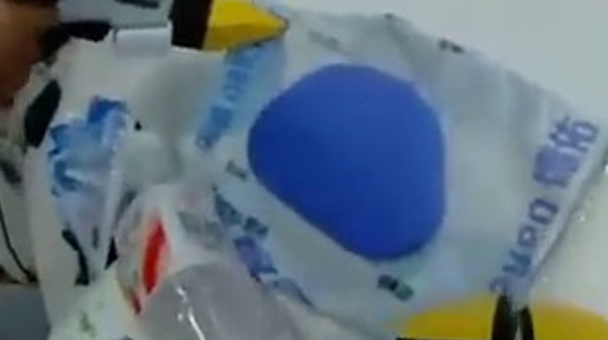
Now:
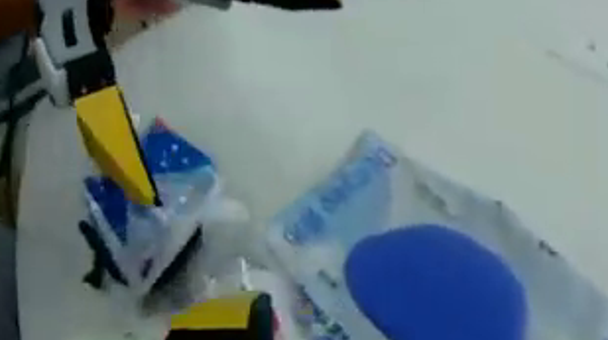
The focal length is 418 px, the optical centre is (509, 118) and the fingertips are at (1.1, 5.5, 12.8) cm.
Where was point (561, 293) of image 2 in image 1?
[481, 100]
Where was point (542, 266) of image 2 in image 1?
[449, 71]
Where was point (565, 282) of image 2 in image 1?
[483, 83]
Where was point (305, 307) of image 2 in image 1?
[218, 210]
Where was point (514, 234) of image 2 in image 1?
[411, 44]
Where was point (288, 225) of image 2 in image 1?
[198, 130]
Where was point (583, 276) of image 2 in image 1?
[504, 69]
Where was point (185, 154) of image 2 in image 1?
[109, 114]
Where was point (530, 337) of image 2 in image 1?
[451, 170]
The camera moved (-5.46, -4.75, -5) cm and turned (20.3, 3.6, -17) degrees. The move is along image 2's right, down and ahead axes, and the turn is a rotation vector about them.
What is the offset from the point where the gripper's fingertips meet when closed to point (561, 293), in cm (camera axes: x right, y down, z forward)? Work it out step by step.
Same point in image 1: (481, 100)
Lens distortion: noticeable, but triangulation still works here
With the camera's turn undone = (481, 100) rotated by (-20.3, -3.6, 17) degrees = (437, 238)
Parallax in x = 437 − 561 = -124 px
Pixels from centre = 437 − 509 = -72 px
Depth = (focal length × move right − pixels from centre × move ahead) ÷ parallax = (418 × (-5.46) − (-72) × (-5)) ÷ (-124) = (-2282.28 − 360) ÷ (-124) = -2642.28 ÷ (-124) = 21.3 cm
Right of the camera ≈ 2.9 cm
Down from the camera ≈ 9.6 cm
From the fingertips = (right, down, depth) − fingertips = (2.9, 9.6, 21.3) − (1.1, 5.5, 12.8) = (1.8, 4.1, 8.5) cm
Is that point where the fingertips would close? no
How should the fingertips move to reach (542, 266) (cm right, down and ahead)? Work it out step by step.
Same point in image 1: (449, 71)
Lens distortion: small
With the camera's turn undone = (449, 71) rotated by (-20.3, -3.6, 17) degrees = (415, 199)
Parallax in x = 415 − 542 = -127 px
Pixels from centre = 415 − 509 = -94 px
Depth = (focal length × move right − pixels from centre × move ahead) ÷ parallax = (418 × (-5.46) − (-94) × (-5)) ÷ (-127) = (-2282.28 − 470) ÷ (-127) = -2752.28 ÷ (-127) = 21.7 cm
Right of the camera ≈ 1.8 cm
Down from the camera ≈ 8.1 cm
From the fingertips = (right, down, depth) − fingertips = (1.8, 8.1, 21.7) − (1.1, 5.5, 12.8) = (0.7, 2.6, 8.9) cm
Is that point where the fingertips would close? no
